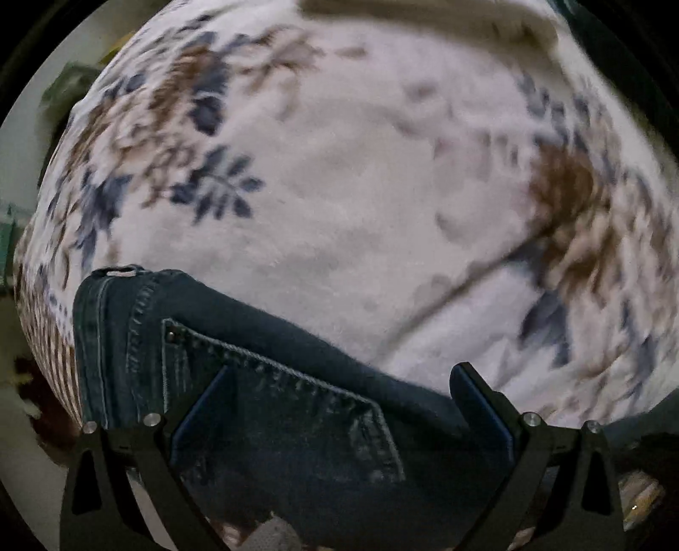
Operator: What's the distance between the surface at (352, 64) and the surface at (251, 206)? No need to be exact. Spell it out.
Robot: fourteen centimetres
Operator: Is a bed visible?
Robot: yes
